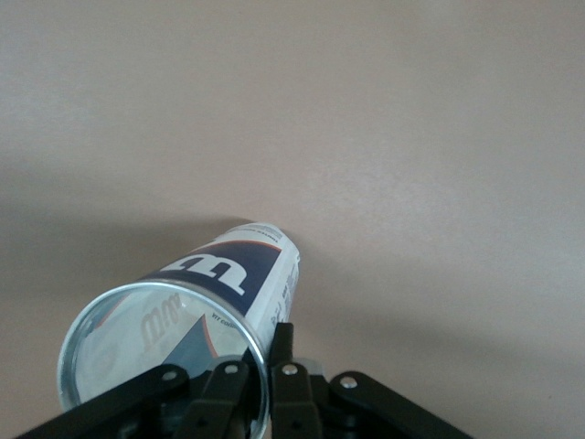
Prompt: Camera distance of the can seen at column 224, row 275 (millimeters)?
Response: 146 millimeters, roughly.

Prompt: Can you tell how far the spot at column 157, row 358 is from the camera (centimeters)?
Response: Its depth is about 16.9 centimeters.

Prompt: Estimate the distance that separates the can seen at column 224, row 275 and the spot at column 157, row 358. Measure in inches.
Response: approx 2.4 inches

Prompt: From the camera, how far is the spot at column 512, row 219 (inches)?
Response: Roughly 16.0 inches from the viewpoint.

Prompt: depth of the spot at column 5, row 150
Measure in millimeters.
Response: 291 millimeters from the camera.

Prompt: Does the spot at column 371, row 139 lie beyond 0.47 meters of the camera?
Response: no

